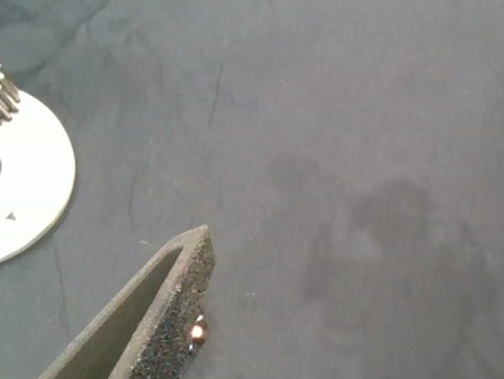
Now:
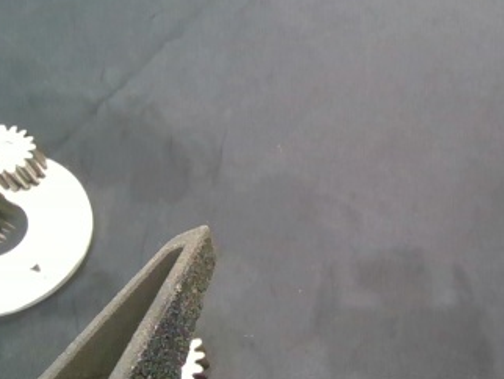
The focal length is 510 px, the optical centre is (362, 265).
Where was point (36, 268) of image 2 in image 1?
[11, 217]
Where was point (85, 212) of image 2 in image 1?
[65, 153]
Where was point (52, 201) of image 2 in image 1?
[27, 140]
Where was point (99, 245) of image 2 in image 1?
[83, 190]
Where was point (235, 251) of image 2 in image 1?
[234, 199]
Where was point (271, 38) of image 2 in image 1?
out of view
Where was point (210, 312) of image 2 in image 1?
hidden
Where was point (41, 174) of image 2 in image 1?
[13, 108]
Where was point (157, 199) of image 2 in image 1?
[146, 139]
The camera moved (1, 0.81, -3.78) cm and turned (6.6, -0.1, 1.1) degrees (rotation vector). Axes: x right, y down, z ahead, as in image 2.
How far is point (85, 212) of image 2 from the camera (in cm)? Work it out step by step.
Match in image 1: (65, 153)
Lens distortion: small
Without the rotation = (65, 153) rotated by (-6.6, 0.1, -1.1) degrees = (70, 219)
Disparity in x = 70 - 85 = -15 px
Pixels from centre = 70 - 362 = -292 px
Depth = (focal length * move right - pixels from centre * move ahead) / disparity = (510 * 1 - (-292) * (-3.78)) / (-15) = (510 - 1103.76) / (-15) = -593.76 / (-15) = 39.6 cm
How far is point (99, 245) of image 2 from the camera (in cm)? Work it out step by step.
Match in image 1: (83, 190)
Lens distortion: small
Without the rotation = (83, 190) rotated by (-6.6, 0.1, -1.1) degrees = (86, 255)
Disparity in x = 86 - 99 = -13 px
Pixels from centre = 86 - 362 = -276 px
Depth = (focal length * move right - pixels from centre * move ahead) / disparity = (510 * 1 - (-276) * (-3.78)) / (-13) = (510 - 1043.28) / (-13) = -533.28 / (-13) = 41.0 cm
